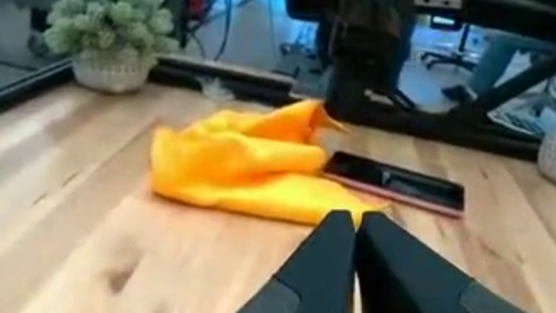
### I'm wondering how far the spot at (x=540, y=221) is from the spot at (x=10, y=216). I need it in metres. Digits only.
0.507

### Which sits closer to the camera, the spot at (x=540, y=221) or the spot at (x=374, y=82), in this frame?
spot at (x=540, y=221)

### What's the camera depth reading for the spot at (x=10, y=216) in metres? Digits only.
0.425

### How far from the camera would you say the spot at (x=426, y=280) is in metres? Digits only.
0.074

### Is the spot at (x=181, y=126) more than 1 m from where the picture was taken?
No.

